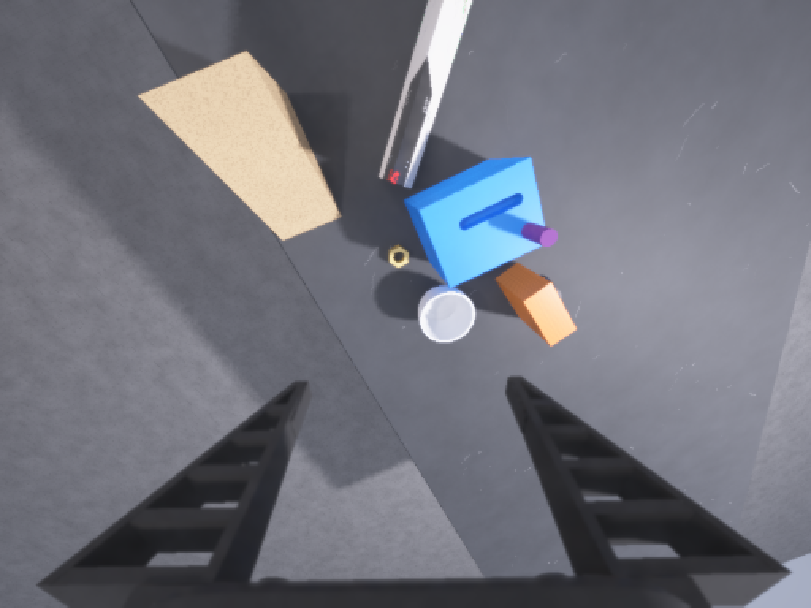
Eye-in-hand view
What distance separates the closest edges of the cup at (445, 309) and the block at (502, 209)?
Roughly 0.8 inches.

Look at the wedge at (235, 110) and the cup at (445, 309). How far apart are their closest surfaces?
Roughly 4.6 inches.

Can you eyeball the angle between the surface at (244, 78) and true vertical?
Roughly 47 degrees.

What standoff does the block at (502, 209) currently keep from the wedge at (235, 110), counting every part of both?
Roughly 2.5 inches.

